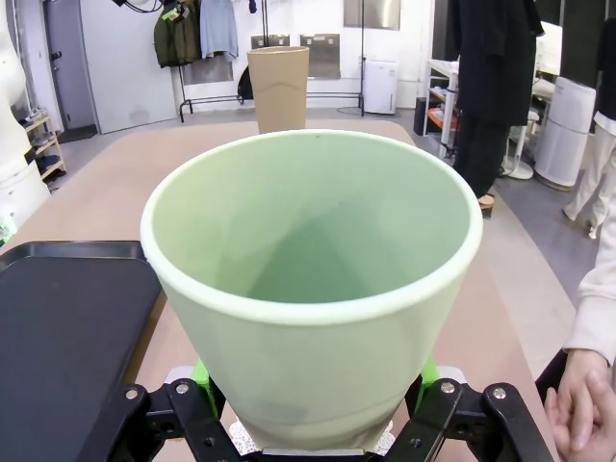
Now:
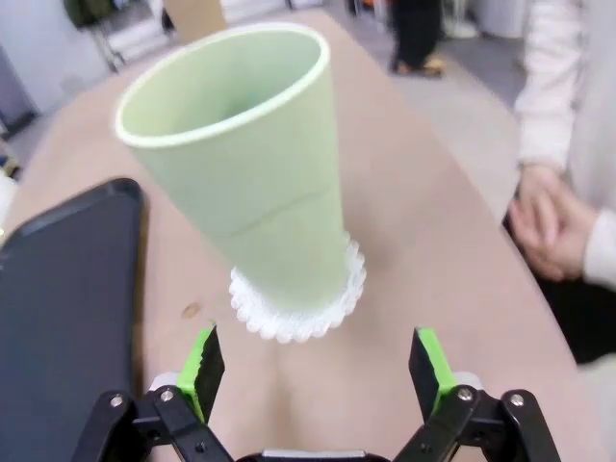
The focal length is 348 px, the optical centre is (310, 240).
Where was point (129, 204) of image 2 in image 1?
[149, 277]
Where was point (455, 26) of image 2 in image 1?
[515, 165]
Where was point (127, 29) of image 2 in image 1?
[204, 83]
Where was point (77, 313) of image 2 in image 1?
[56, 369]
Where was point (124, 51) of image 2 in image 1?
[195, 104]
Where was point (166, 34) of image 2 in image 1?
[239, 101]
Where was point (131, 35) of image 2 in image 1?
[206, 90]
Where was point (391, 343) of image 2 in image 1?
out of view
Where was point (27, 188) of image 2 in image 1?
[54, 205]
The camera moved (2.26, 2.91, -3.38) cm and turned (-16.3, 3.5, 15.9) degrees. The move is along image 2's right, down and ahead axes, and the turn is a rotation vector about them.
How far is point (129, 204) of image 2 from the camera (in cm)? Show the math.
Match in image 1: (149, 277)
Lens distortion: too large to triangulate
Estimated depth: about 32.4 cm
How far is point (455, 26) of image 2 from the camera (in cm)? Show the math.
Match in image 1: (515, 165)
Lens distortion: too large to triangulate
Estimated depth: about 217.1 cm
